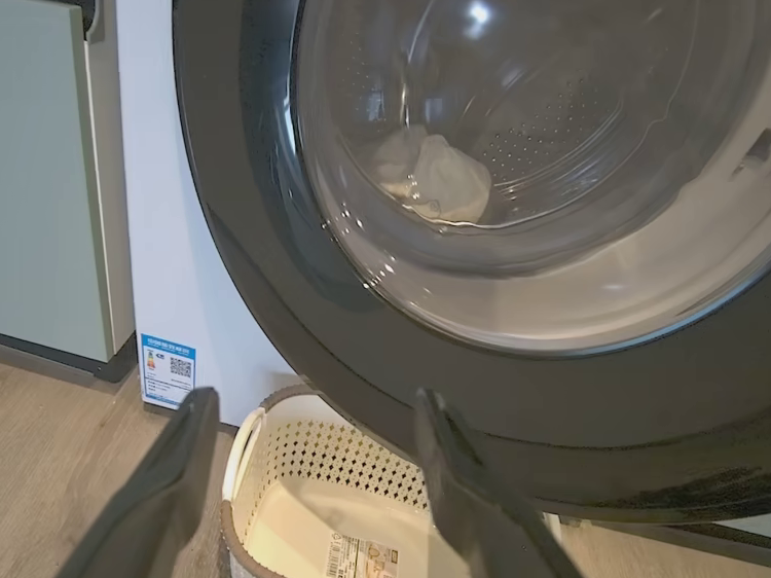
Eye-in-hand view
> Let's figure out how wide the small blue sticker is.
72 mm
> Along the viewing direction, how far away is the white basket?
626 mm
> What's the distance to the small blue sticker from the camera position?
607 mm
